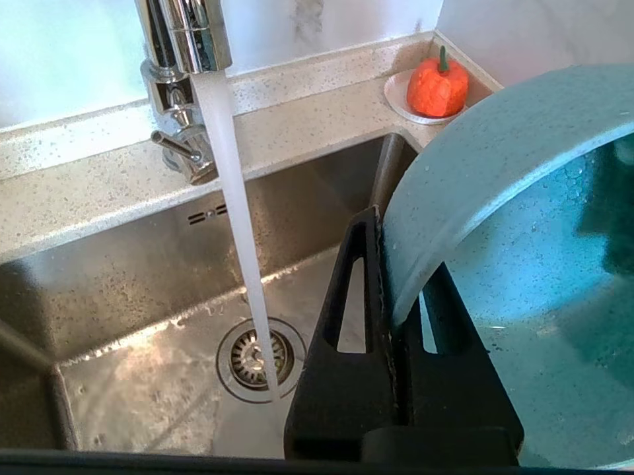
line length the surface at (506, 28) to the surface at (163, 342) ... 580 millimetres
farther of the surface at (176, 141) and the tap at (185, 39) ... the surface at (176, 141)
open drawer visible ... no
